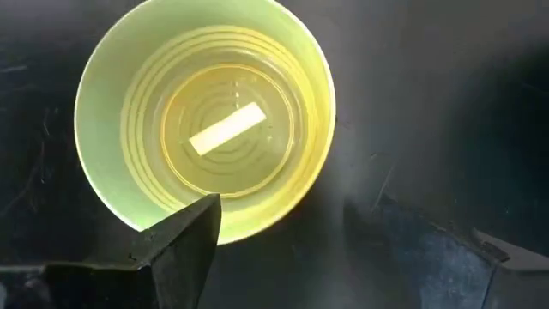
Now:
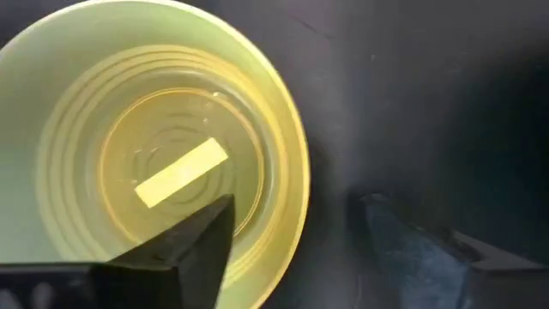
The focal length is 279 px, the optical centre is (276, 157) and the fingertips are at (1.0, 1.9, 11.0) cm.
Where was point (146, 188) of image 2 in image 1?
[198, 138]
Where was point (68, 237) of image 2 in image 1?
[136, 166]
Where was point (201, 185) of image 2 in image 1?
[243, 140]
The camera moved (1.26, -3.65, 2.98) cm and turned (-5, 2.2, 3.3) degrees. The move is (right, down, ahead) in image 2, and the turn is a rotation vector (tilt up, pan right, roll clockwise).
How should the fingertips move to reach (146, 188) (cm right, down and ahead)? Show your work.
Match in image 1: (198, 138)
Lens distortion: small
Corrected for the turn = (198, 138) rotated by (5, -2.2, -3.3) degrees = (184, 118)
Shift in y = 118 - 188 = -70 px
Pixels from centre = 118 - 157 = -39 px
Depth = (focal length * move down - pixels from centre * move ahead) / shift = (279 * (-3.65) - (-39) * 2.98) / (-70) = (-1018.35 - (-116.22)) / (-70) = -902.13 / (-70) = 12.9 cm
Right of the camera = (x - centre x) * depth / focal length = (146 - 276) * 12.9 / 279 = -6.0 cm
Down from the camera = (y - centre y) * depth / focal length = (188 - 157) * 12.9 / 279 = 1.4 cm
From the fingertips = (right, down, depth) - fingertips = (-6.0, 1.4, 12.9) - (1.0, 1.9, 11.0) = (-7.0, -0.5, 1.9) cm
Between the fingers? no
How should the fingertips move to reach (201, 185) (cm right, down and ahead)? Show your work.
Match in image 1: (243, 140)
Lens distortion: small
Corrected for the turn = (243, 140) rotated by (5, -2.2, -3.3) degrees = (230, 117)
Shift in y = 117 - 185 = -68 px
Pixels from centre = 117 - 157 = -40 px
Depth = (focal length * move down - pixels from centre * move ahead) / shift = (279 * (-3.65) - (-40) * 2.98) / (-68) = (-1018.35 - (-119.2)) / (-68) = -899.15 / (-68) = 13.2 cm
Right of the camera = (x - centre x) * depth / focal length = (201 - 276) * 13.2 / 279 = -3.5 cm
Down from the camera = (y - centre y) * depth / focal length = (185 - 157) * 13.2 / 279 = 1.3 cm
From the fingertips = (right, down, depth) - fingertips = (-3.5, 1.3, 13.2) - (1.0, 1.9, 11.0) = (-4.5, -0.6, 2.2) cm
Between the fingers? no
